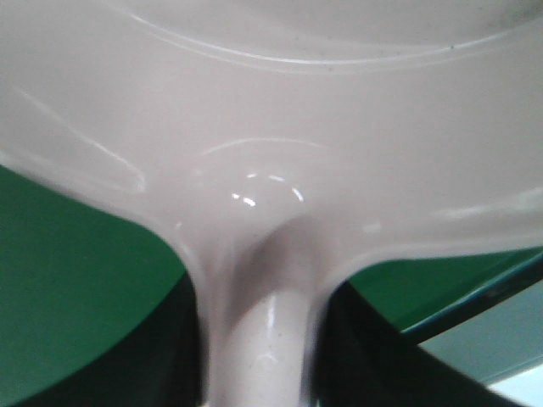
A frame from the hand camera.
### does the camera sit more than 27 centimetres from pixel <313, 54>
no

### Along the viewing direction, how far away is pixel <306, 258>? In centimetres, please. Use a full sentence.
Along the camera's viewing axis, pixel <306, 258> is 10.4 centimetres out.

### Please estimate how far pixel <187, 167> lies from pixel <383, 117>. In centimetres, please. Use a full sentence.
The distance of pixel <187, 167> from pixel <383, 117> is about 5.7 centimetres.

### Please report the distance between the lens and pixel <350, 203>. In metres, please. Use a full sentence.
The estimated depth of pixel <350, 203> from the camera is 0.114 metres.

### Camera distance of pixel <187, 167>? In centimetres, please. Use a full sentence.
From the viewpoint of this photo, pixel <187, 167> is 11.8 centimetres away.

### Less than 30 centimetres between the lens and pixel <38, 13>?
yes

